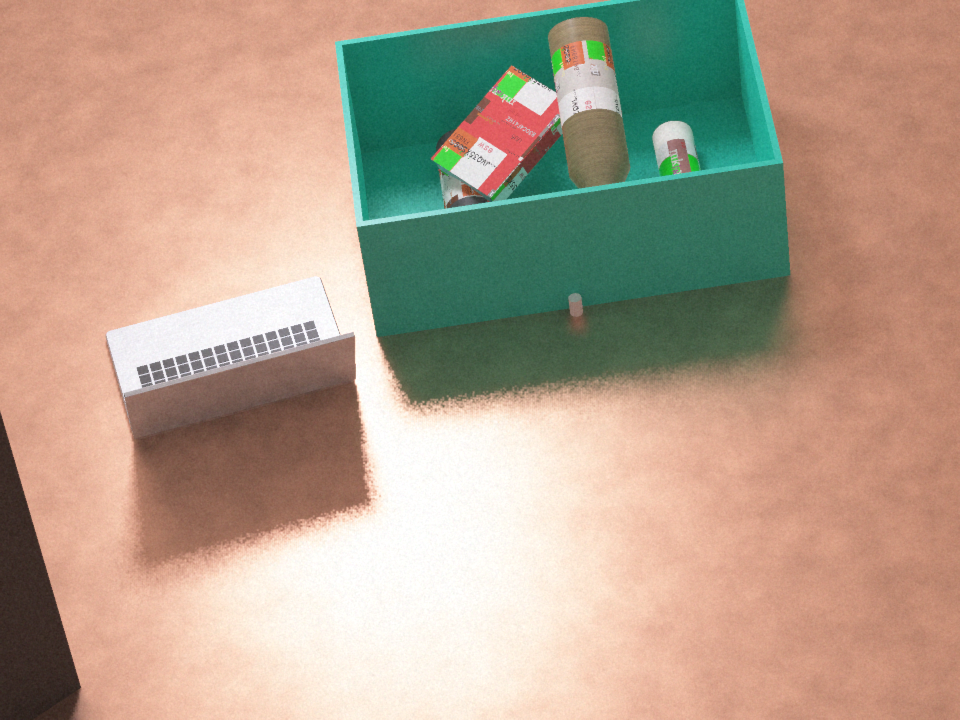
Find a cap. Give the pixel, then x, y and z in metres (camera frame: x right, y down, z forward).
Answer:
(575, 305), at (0.136, -0.078, 5.227)

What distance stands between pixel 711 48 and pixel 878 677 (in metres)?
1.15

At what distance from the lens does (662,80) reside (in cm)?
548.8

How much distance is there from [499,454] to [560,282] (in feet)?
0.97

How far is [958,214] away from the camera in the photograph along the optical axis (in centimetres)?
530.5

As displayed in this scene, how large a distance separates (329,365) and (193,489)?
0.26 m

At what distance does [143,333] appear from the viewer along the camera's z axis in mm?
5297

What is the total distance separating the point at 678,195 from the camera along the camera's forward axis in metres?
5.12

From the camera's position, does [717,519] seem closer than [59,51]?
Yes

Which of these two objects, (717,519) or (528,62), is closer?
(717,519)

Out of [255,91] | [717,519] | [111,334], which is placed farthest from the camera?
[255,91]

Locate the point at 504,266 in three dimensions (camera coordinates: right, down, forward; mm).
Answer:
(35, -132, 5185)

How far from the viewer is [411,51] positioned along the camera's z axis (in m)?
5.40

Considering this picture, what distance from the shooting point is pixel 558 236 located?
5.15 m

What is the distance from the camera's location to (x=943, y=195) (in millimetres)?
5336

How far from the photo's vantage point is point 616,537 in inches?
194.63

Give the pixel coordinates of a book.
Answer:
[502,136]

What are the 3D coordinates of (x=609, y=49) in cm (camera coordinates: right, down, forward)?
(18.7, -44.8, 529.3)

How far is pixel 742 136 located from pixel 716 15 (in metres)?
0.19
